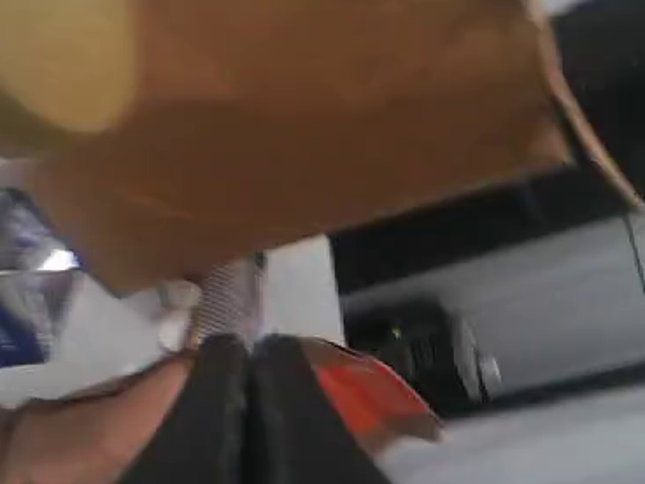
### What distance is the spot at (351, 209) from the camera at, in m? Leave out the unit.
0.45

### What distance is the spot at (502, 227) from the camera at, in m? Leave out the unit.
2.32

### What distance is the spot at (344, 290) from the camera at, in m? Leave out the unit.
2.42

